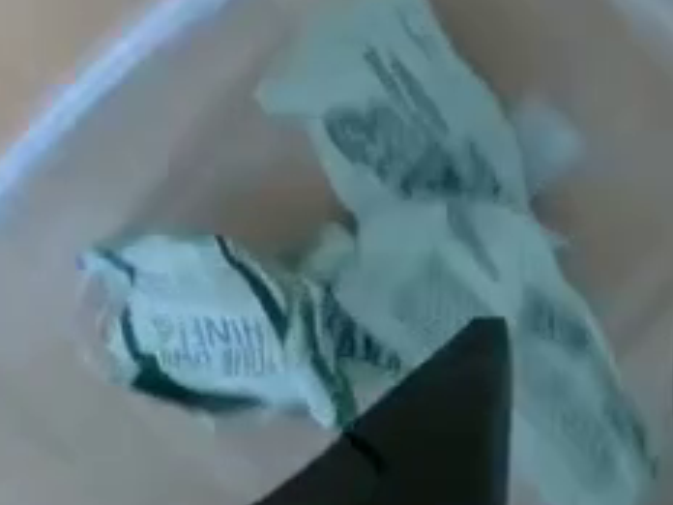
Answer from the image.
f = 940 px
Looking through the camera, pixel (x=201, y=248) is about 0.153 metres away.
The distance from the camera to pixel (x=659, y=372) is 0.156 metres.
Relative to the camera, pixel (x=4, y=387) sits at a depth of 0.199 metres.
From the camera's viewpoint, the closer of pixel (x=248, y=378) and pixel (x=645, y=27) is pixel (x=645, y=27).
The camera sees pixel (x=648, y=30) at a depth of 0.129 metres.
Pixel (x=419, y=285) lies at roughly 0.147 metres from the camera.
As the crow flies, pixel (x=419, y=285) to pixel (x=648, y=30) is 0.052 metres.
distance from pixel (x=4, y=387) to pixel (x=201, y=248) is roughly 0.068 metres
